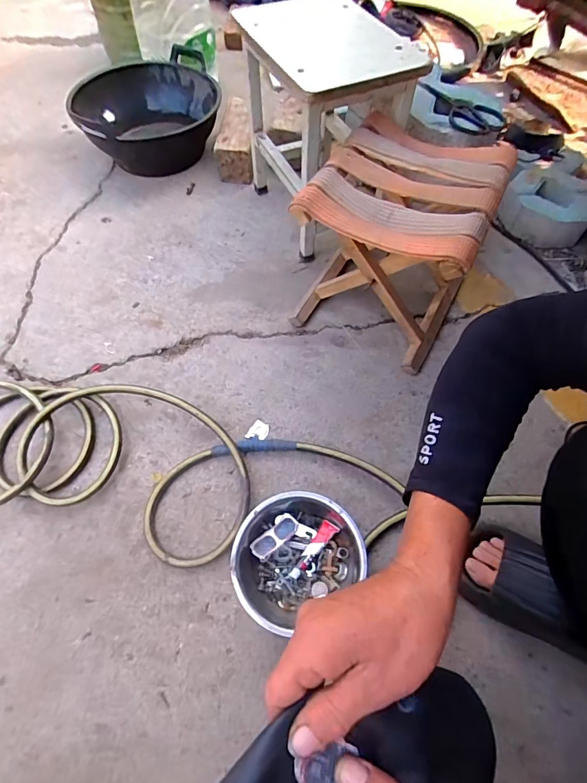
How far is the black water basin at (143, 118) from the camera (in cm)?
107.7
